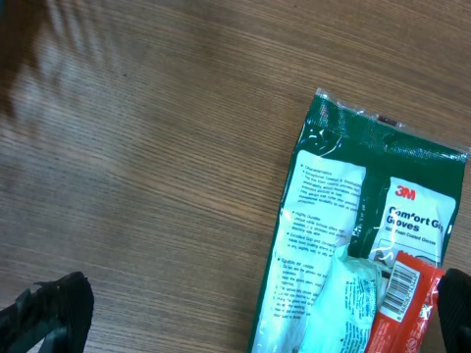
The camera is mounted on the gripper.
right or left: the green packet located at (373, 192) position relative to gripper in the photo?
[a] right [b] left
a
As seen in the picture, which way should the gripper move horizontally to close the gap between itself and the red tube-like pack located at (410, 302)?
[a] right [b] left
a
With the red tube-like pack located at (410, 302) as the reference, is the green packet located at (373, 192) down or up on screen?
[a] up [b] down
a
